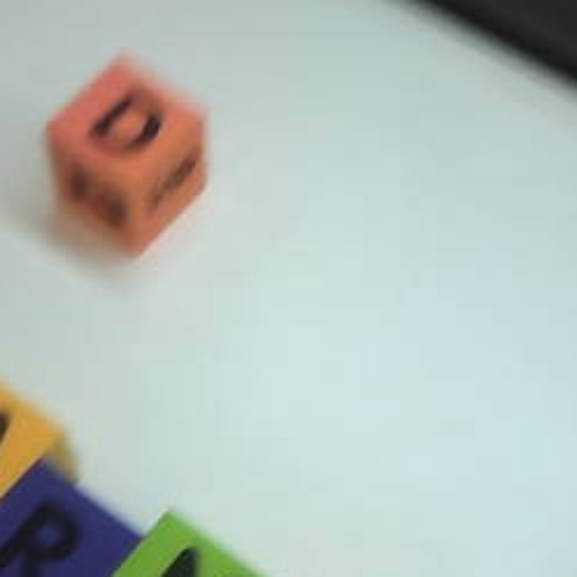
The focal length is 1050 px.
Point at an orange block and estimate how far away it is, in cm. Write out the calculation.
Location: (126, 143)
Edge pixels: (69, 212), (182, 98)
Apparent size = sqrt((182 - 69)^2 + (212 - 98)^2) = 161 px
True size: about 7.6 cm
Depth = focal length * true size / apparent size = 1050 * 7.6 / 161 = 49.6 cm
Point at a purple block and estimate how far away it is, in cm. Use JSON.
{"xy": [47, 547], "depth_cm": 37.3}
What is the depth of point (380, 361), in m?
0.473
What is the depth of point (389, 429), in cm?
45.7
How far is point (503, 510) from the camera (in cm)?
44.4
